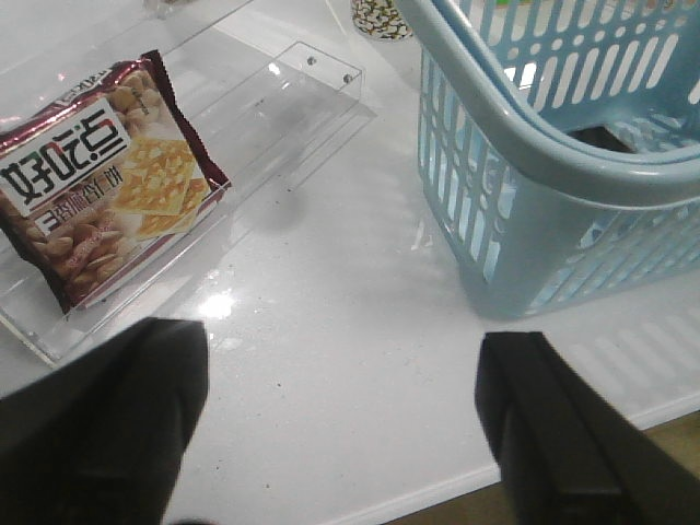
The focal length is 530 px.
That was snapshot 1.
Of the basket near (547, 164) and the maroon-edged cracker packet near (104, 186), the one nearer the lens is the basket.
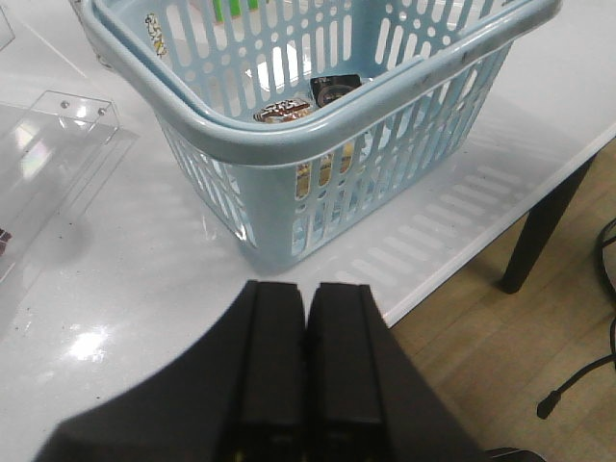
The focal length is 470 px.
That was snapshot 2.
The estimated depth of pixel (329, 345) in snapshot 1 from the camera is 36.5 cm.
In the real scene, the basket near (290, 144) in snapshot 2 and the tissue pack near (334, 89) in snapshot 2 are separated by 28.0 cm, point to point.
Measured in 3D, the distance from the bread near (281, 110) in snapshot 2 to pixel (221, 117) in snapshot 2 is 19.3 cm.
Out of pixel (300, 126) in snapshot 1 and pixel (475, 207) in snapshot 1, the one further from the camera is pixel (300, 126) in snapshot 1.
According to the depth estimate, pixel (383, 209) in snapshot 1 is 43.7 cm from the camera.
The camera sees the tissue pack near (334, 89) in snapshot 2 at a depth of 50.2 cm.
